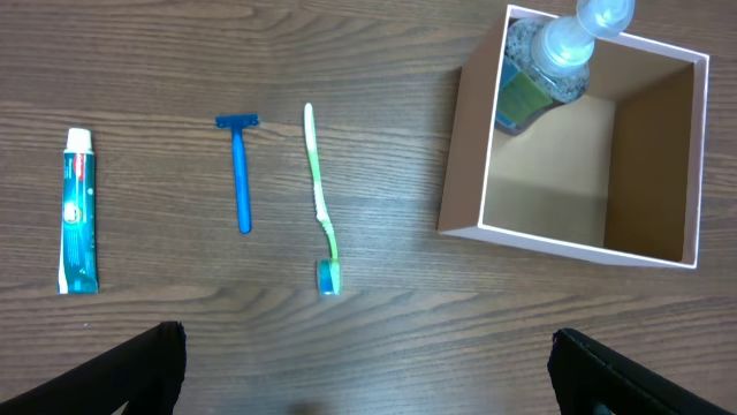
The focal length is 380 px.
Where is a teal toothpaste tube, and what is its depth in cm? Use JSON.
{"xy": [77, 261], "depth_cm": 32.7}
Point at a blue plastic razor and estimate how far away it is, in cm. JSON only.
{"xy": [238, 121], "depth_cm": 36.2}
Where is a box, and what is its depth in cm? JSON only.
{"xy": [579, 189], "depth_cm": 40.5}
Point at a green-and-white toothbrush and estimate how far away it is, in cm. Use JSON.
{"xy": [328, 265], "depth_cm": 35.3}
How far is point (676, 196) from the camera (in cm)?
32.6
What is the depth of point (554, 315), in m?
0.39
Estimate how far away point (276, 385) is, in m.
0.34
